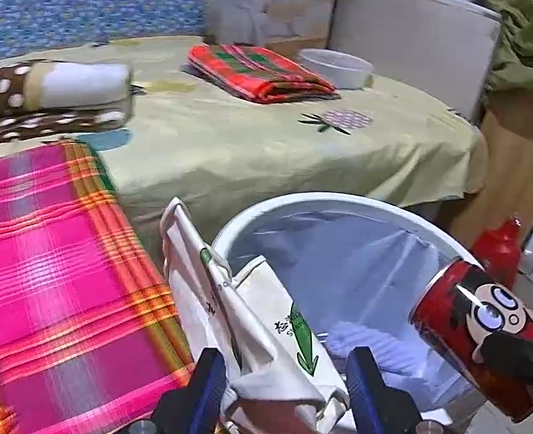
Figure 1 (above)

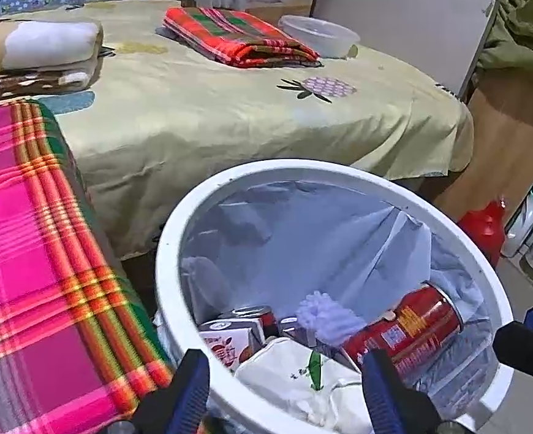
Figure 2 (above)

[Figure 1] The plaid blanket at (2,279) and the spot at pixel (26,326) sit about 0.05 m from each other.
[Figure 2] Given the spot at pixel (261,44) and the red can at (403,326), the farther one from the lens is the spot at pixel (261,44).
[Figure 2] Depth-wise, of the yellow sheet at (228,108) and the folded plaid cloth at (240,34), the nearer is the yellow sheet.
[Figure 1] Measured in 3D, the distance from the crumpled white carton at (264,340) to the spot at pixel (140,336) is 0.12 m.
